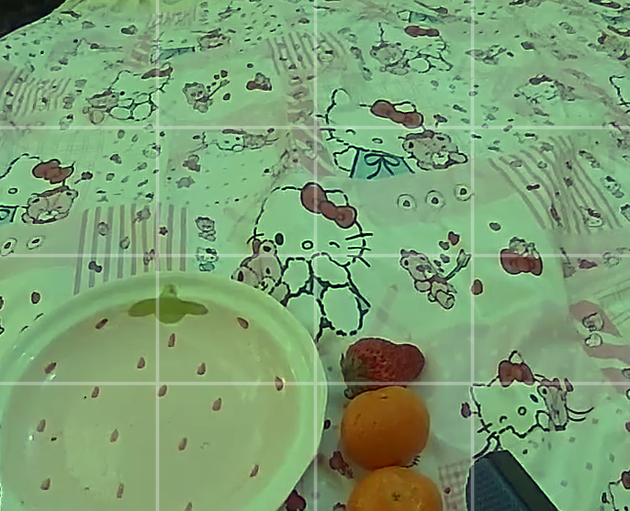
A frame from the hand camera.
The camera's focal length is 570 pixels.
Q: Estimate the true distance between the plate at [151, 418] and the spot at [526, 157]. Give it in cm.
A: about 33.2 cm
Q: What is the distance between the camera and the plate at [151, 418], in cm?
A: about 30.3 cm
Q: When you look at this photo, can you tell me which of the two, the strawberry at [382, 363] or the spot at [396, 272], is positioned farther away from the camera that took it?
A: the spot at [396, 272]
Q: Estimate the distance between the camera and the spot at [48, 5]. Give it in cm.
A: about 106.3 cm
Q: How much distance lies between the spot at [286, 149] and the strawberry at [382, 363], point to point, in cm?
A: about 22.8 cm
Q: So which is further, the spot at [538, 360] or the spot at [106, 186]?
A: the spot at [106, 186]
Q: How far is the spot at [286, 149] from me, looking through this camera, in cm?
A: about 45.6 cm
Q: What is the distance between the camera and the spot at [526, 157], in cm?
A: about 42.0 cm
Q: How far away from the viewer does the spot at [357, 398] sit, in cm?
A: about 26.9 cm
